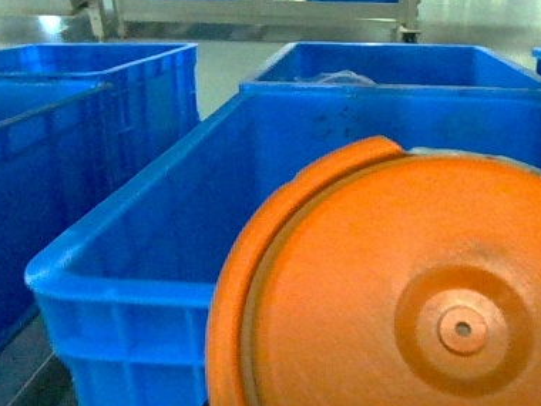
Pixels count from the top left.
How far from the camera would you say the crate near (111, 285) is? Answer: Approx. 209 millimetres
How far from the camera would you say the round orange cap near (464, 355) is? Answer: Approx. 61 millimetres
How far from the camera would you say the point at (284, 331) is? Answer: Approx. 64 millimetres
